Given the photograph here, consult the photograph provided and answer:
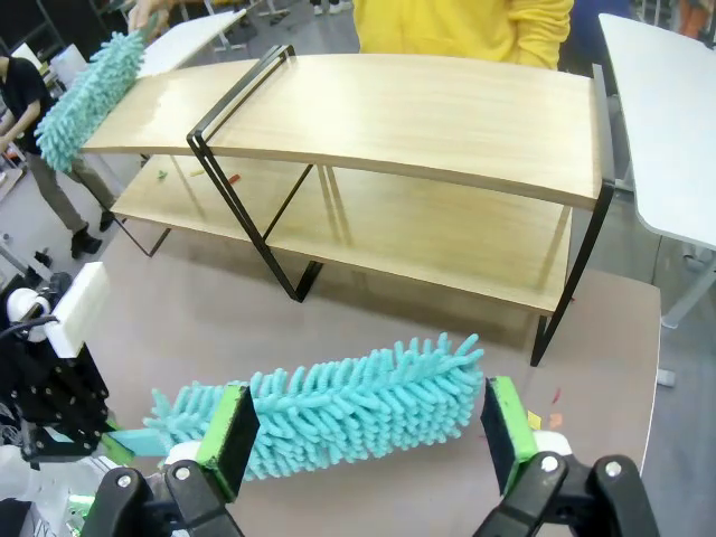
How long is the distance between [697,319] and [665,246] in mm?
326

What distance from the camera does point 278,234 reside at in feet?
1.855

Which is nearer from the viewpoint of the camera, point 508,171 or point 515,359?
point 508,171

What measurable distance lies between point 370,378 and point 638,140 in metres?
0.838

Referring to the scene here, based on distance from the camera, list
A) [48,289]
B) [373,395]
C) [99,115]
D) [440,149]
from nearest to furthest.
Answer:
[48,289] → [373,395] → [440,149] → [99,115]

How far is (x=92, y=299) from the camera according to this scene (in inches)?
8.75

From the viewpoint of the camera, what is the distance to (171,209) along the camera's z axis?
660 mm

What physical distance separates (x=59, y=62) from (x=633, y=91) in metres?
2.562

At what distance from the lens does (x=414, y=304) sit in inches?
25.23

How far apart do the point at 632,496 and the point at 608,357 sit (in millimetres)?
547

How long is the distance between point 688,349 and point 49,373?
161.2 cm

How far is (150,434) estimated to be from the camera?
292mm

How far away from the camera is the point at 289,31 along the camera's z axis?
2.821 metres

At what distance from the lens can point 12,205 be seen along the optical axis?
2.858 m

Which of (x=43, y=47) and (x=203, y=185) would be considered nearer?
(x=203, y=185)

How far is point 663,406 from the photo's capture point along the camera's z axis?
3.244 feet

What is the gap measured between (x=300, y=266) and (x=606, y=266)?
1.159 metres

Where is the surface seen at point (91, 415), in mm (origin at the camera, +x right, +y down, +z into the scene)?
(-223, 116, 272)

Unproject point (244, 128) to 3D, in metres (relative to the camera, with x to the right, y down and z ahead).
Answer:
(-0.127, -0.165, 0.418)

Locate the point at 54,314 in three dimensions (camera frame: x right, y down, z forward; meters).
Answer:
(-0.175, 0.022, 0.186)

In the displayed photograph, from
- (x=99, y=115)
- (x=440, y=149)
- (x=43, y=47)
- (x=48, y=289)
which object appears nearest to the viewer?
(x=48, y=289)

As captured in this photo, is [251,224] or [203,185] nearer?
[251,224]

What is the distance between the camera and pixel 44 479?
1.839 feet
